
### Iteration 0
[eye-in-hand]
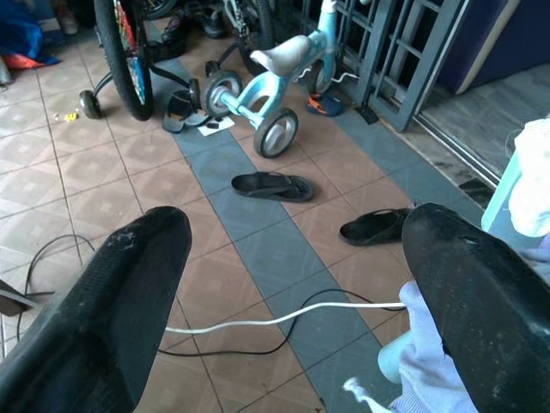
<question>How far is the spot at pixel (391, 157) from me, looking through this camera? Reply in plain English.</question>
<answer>The spot at pixel (391, 157) lies at roughly 125cm from the camera.</answer>
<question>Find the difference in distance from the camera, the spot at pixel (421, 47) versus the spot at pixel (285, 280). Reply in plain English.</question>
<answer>Subtracting the depth of the spot at pixel (285, 280) from that of the spot at pixel (421, 47) gives 19cm.</answer>

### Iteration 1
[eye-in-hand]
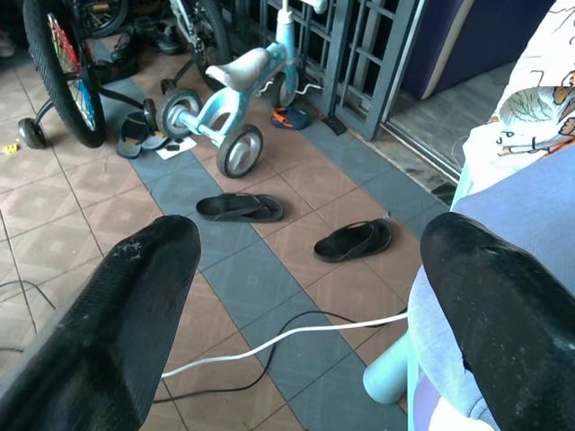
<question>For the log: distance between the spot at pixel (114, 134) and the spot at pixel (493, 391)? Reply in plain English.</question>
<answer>The segment joining the spot at pixel (114, 134) and the spot at pixel (493, 391) has a length of 143cm.</answer>
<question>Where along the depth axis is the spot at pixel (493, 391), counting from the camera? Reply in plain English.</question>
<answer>The spot at pixel (493, 391) sits 7cm from the camera.</answer>
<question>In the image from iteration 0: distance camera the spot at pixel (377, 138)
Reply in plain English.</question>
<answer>The spot at pixel (377, 138) is at a depth of 130cm.</answer>
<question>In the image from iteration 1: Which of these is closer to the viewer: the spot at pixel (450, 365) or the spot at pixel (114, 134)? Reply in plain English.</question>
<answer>Comparing the spot at pixel (450, 365) with the spot at pixel (114, 134), the nearer to the camera is the spot at pixel (450, 365).</answer>

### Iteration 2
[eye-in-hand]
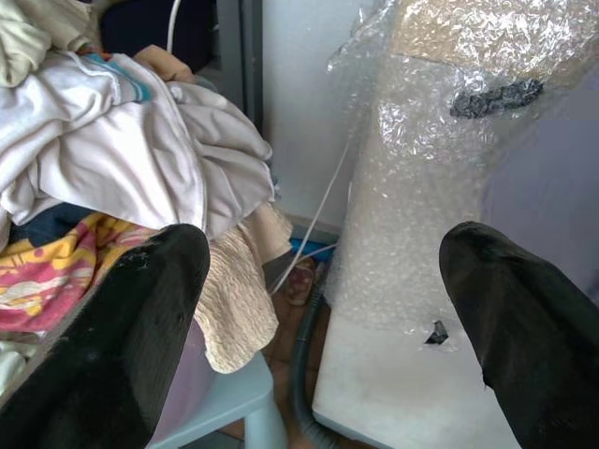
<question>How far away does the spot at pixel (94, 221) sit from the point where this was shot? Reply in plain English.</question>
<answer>The distance between the camera and the spot at pixel (94, 221) comes out to 30cm.</answer>
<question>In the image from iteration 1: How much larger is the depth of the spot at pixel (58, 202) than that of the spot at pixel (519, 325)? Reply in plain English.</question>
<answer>Depth-wise, the spot at pixel (58, 202) exceeds the spot at pixel (519, 325) by 104cm.</answer>
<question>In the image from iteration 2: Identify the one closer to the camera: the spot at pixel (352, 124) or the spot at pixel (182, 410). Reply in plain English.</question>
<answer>Depth-wise, of the spot at pixel (352, 124) and the spot at pixel (182, 410), the nearer is the spot at pixel (352, 124).</answer>
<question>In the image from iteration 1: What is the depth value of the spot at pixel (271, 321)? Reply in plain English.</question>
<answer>The camera is separated from the spot at pixel (271, 321) by 92cm.</answer>
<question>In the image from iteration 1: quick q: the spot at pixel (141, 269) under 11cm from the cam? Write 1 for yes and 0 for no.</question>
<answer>1</answer>
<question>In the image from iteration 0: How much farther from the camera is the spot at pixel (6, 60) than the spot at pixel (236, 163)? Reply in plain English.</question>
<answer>Along the optical axis, the spot at pixel (6, 60) is offset behind the spot at pixel (236, 163) by 20cm.</answer>
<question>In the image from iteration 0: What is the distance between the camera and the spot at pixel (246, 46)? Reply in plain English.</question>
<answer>The spot at pixel (246, 46) lies at roughly 142cm from the camera.</answer>
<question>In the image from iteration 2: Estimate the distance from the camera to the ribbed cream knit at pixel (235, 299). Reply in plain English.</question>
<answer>The ribbed cream knit at pixel (235, 299) has a depth from the camera of 38cm.</answer>
